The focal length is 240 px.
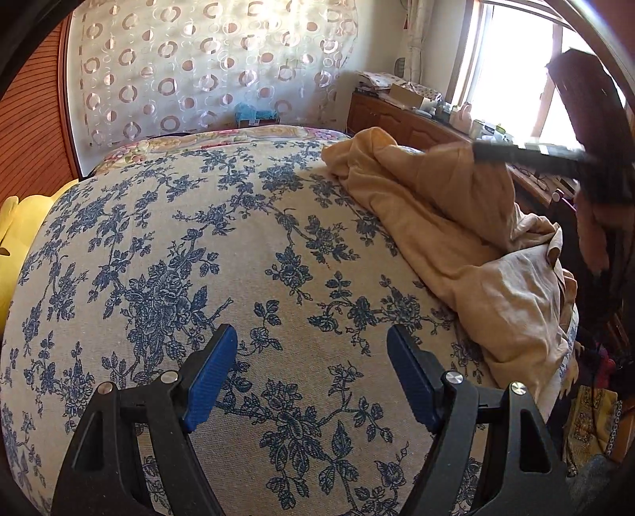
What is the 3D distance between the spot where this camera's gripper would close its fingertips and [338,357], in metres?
0.024

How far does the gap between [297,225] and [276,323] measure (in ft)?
0.314

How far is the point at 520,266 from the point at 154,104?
2.120 meters

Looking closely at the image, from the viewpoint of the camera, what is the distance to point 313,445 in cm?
9.8

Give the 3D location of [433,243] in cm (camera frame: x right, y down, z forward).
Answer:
(10.4, -2.0, 19.1)

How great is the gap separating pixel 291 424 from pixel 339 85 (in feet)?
7.582

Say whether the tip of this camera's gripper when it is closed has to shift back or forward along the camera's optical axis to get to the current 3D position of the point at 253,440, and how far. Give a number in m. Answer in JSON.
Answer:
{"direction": "back", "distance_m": 0.036}

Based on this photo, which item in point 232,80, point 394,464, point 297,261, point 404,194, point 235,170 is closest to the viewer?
point 394,464

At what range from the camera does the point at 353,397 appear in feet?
0.390

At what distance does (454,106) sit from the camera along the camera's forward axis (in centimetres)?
133.1

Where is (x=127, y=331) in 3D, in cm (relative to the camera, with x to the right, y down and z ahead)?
(-11.3, 4.0, 11.6)

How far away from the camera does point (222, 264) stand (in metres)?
0.165

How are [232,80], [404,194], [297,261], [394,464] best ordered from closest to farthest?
[394,464] → [297,261] → [404,194] → [232,80]

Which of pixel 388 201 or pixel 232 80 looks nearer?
pixel 388 201

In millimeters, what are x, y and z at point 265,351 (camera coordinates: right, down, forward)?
(-26, 47, 129)

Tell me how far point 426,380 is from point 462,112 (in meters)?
1.871

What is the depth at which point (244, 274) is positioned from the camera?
0.163m

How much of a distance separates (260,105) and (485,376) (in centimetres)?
209.8

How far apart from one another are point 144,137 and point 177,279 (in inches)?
78.92

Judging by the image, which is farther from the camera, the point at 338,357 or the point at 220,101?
the point at 220,101

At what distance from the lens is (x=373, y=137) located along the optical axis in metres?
0.235

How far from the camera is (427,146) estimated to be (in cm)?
134.3

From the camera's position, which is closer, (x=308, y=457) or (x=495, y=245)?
(x=308, y=457)

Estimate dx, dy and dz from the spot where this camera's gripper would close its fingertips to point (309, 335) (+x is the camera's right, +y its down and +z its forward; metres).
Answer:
(-0.001, 0.005, 0.010)

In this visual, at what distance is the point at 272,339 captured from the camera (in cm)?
13.5

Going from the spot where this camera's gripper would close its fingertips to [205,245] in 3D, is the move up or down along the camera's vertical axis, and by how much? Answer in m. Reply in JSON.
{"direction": "up", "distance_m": 0.051}

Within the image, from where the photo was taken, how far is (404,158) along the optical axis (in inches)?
8.25
